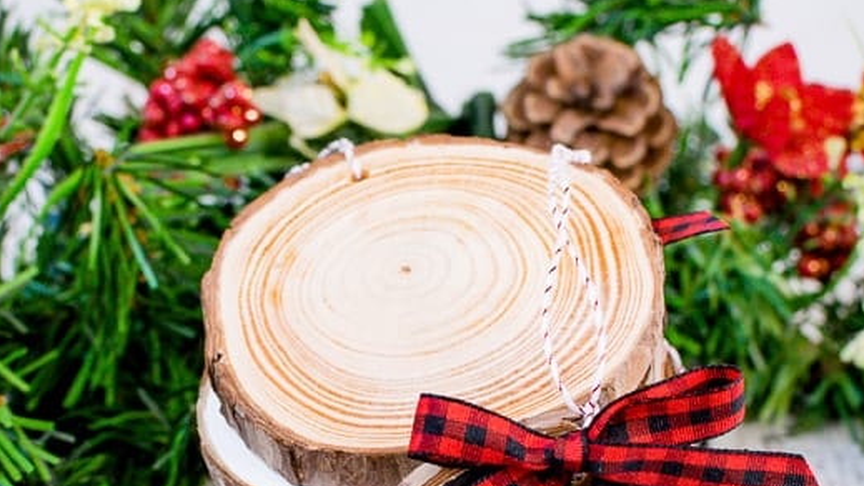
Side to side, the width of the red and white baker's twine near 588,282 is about 0.01 m.
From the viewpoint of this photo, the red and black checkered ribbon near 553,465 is 0.45 m away.
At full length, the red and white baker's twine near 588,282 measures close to 0.05 m.
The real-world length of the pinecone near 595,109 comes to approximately 0.04 m.
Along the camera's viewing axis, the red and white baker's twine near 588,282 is 0.46 m out.
